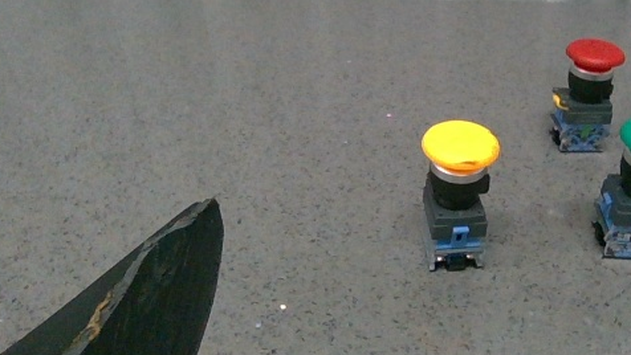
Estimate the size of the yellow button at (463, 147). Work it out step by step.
Physical size ≈ 3.8 cm
Endpoints: (422, 147), (499, 147)
Size in the image = 499 - 422 = 77 px
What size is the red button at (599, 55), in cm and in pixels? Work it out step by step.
Physical size ≈ 3.6 cm
Endpoints: (569, 55), (625, 55)
Size in the image = 625 - 569 = 56 px
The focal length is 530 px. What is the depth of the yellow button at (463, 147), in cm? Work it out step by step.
Depth = focal length · physical size / size in the image = 530 · 3.8 / 77 = 26.2 cm
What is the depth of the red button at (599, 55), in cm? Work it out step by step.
Depth = focal length · physical size / size in the image = 530 · 3.6 / 56 = 34.1 cm
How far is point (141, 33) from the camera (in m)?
0.584
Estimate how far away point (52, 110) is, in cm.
43.5
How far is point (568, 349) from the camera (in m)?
0.246
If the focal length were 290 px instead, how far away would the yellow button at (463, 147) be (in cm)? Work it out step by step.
Depth = focal length · physical size / size in the image = 290 · 3.8 / 77 = 14.3 cm
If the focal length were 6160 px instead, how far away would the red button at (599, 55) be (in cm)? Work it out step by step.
Depth = focal length · physical size / size in the image = 6160 · 3.6 / 56 = 396.0 cm
